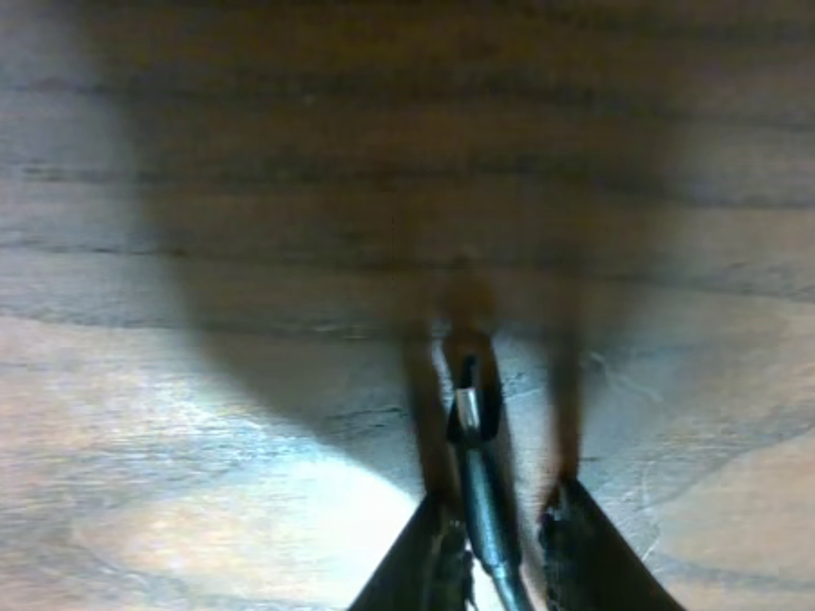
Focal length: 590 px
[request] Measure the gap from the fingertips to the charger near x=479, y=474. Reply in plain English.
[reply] I'd put it at 1.3 centimetres.
